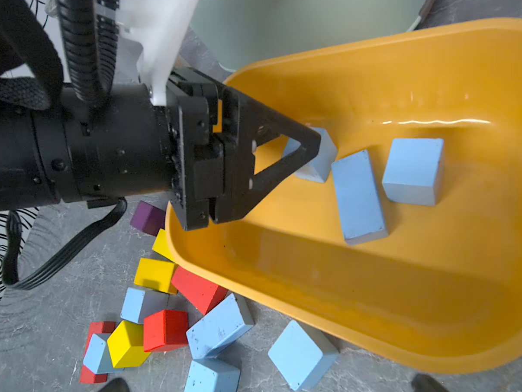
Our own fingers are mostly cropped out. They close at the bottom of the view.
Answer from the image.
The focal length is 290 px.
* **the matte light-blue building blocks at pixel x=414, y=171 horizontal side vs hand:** right
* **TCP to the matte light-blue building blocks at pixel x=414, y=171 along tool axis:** 11.0 centimeters
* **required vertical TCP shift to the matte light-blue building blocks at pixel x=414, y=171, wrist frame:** 3.6 centimeters up
